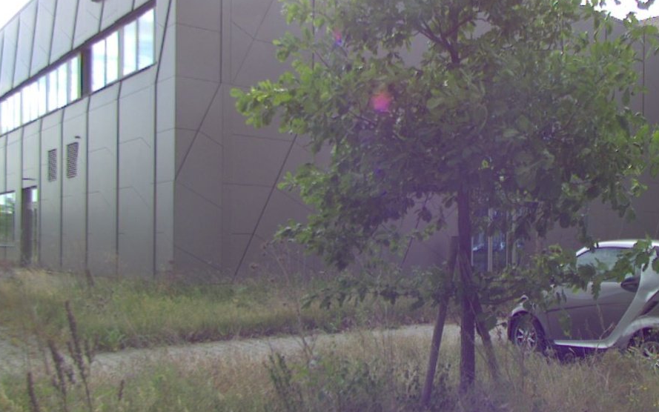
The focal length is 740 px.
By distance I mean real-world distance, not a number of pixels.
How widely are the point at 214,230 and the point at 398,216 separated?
12299mm

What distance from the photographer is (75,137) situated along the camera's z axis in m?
24.4

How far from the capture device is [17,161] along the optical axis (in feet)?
99.1

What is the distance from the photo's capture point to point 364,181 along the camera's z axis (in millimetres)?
5639

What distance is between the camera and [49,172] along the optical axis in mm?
26805

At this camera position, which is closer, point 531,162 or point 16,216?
point 531,162

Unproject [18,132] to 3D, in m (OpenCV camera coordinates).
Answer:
(-12.05, -2.73, 30.17)

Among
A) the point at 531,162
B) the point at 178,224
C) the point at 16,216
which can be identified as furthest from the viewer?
the point at 16,216

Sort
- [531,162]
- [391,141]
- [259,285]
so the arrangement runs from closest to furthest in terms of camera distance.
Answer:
[531,162]
[391,141]
[259,285]

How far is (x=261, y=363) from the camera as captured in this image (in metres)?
7.48

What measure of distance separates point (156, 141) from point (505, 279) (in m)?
13.9

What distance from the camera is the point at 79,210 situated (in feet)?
77.7

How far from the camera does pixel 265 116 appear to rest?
5.64 meters

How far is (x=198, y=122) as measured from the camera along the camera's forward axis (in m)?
18.5

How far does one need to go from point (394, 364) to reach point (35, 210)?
23105 millimetres

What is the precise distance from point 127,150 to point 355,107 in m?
16.0

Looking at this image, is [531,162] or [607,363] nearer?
[531,162]

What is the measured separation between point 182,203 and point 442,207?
39.5ft

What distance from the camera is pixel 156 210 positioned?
62.2ft

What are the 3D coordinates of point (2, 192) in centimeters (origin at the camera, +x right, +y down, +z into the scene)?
(-1404, -52, 3339)

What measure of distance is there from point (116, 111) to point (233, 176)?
4.65 meters

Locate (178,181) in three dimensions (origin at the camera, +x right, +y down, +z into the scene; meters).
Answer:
(-3.59, -0.54, 18.09)
